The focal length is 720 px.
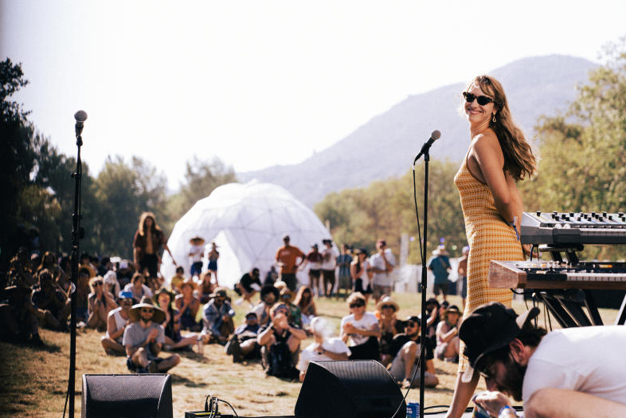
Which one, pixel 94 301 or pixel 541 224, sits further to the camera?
pixel 94 301

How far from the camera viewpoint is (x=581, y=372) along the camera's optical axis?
7.99 ft

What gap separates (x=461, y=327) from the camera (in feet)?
8.52

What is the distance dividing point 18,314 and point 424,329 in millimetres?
7210

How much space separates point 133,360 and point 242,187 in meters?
24.5

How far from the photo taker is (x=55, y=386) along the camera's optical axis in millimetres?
7989

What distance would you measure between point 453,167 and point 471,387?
6342 cm

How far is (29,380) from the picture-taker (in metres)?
8.18

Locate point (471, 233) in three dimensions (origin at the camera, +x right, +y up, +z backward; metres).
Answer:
(0.89, -0.14, -4.06)

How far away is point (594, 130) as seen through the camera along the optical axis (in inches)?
1220

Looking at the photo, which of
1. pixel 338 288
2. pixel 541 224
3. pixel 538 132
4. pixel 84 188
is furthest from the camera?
pixel 84 188

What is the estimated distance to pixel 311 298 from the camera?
506 inches

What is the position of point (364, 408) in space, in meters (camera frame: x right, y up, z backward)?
(0.36, -1.38, -4.99)

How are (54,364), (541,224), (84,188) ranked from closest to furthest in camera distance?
(541,224), (54,364), (84,188)

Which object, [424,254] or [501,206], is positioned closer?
[501,206]

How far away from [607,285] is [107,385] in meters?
2.95

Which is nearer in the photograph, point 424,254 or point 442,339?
point 424,254

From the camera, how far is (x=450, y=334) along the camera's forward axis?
1027 cm

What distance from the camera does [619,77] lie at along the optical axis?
3036 cm

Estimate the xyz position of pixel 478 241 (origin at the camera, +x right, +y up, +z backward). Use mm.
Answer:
(910, -178, -3963)

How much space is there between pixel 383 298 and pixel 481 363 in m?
7.54

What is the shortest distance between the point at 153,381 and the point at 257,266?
2529 cm

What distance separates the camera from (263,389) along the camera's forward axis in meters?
8.20
